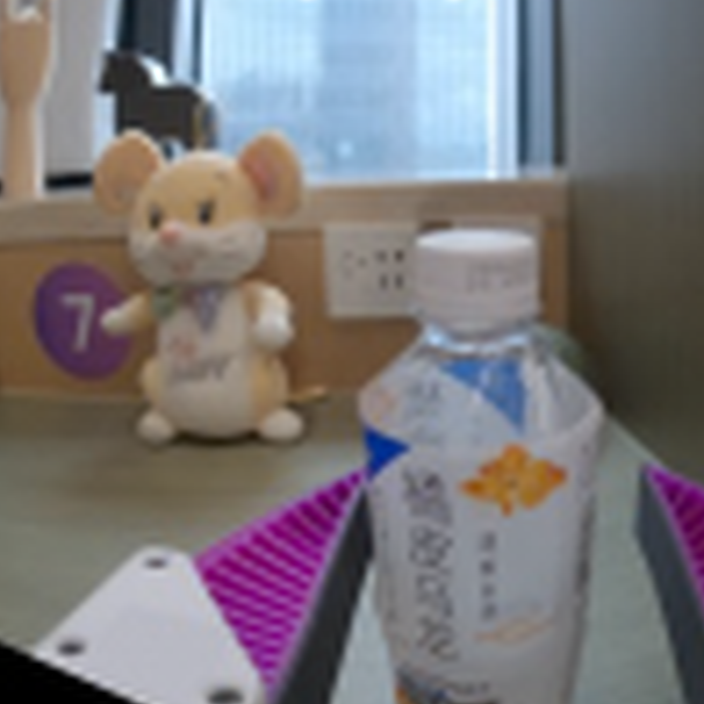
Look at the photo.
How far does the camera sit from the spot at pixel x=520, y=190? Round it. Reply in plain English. I'd estimate 57 centimetres.
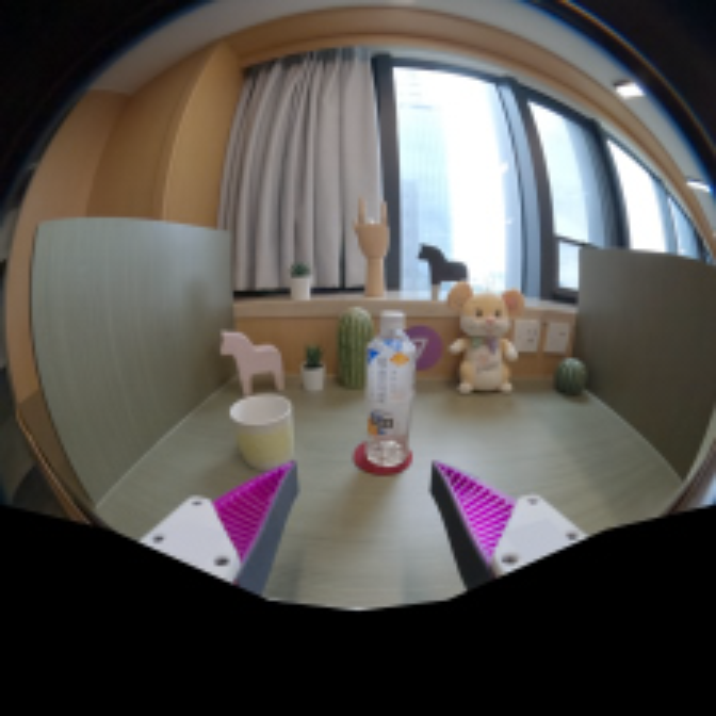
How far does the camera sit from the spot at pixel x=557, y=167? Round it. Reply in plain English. I'd estimate 95 centimetres.
